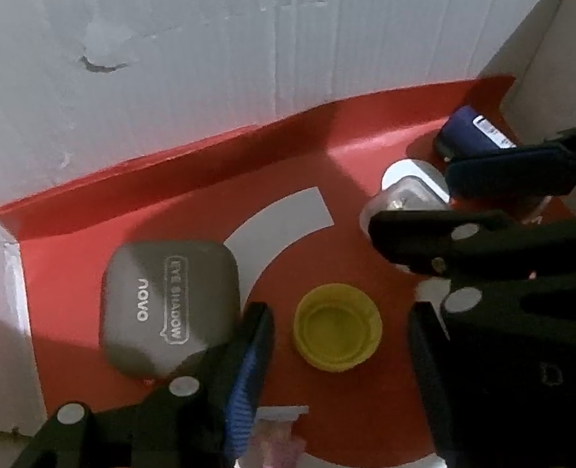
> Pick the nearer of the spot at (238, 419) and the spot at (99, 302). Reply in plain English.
The spot at (238, 419) sits closer.
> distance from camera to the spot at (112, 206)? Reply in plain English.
Its depth is about 16.1 cm.
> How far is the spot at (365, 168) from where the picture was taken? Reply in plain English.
17.6 cm or so.
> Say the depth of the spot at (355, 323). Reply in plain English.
The spot at (355, 323) sits about 13.3 cm away.
